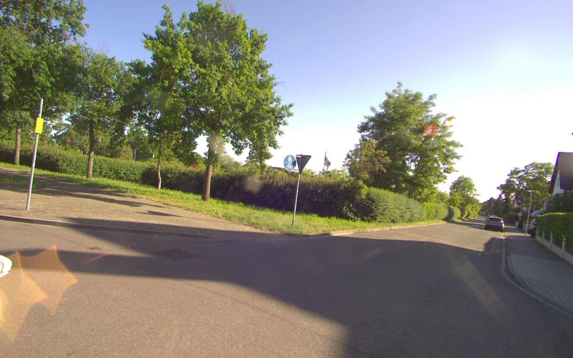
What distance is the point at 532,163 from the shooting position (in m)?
60.6

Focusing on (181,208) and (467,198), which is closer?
(181,208)

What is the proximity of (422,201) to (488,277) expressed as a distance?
853 inches

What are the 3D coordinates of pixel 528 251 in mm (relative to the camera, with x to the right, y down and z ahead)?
(12114, 3137, 14793)

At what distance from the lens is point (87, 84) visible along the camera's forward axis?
19.3 metres

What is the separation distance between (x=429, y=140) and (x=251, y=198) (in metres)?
16.1

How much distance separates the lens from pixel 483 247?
1502 cm

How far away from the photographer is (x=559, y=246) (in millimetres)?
15106

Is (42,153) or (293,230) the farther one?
(42,153)

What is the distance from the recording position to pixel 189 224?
9673 mm

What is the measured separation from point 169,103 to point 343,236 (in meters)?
9.72

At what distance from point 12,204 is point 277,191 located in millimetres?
13951

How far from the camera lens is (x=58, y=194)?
12136 mm

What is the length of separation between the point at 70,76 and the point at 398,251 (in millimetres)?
15391

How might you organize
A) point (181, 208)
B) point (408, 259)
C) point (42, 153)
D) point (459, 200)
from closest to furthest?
point (408, 259) < point (181, 208) < point (42, 153) < point (459, 200)

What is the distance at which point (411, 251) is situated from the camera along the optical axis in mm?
10131

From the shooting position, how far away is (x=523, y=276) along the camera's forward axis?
795cm

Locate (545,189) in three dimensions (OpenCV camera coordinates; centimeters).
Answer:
(5019, 45, 5745)

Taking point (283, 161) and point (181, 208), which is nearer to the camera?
point (283, 161)

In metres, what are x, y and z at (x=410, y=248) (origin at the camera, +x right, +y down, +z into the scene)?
(4.46, 2.15, 10.73)

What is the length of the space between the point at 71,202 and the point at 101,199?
1.87 m

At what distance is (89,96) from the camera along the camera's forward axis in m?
21.2

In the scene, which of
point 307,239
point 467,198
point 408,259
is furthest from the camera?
point 467,198
